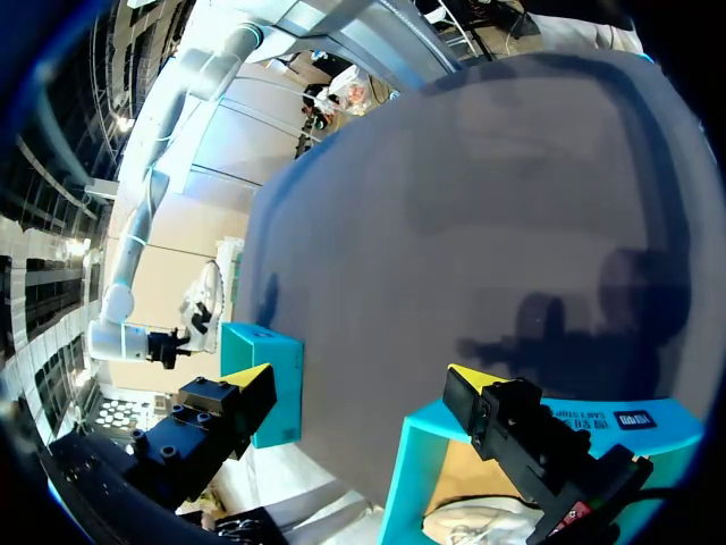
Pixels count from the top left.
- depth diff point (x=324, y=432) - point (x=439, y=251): 123 millimetres
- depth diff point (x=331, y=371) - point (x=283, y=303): -201 millimetres
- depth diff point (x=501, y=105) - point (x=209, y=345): -308 millimetres
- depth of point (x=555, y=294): 233 millimetres
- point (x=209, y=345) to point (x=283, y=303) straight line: 275 millimetres
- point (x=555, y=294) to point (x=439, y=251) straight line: 194 millimetres
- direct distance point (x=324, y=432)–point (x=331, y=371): 166 millimetres
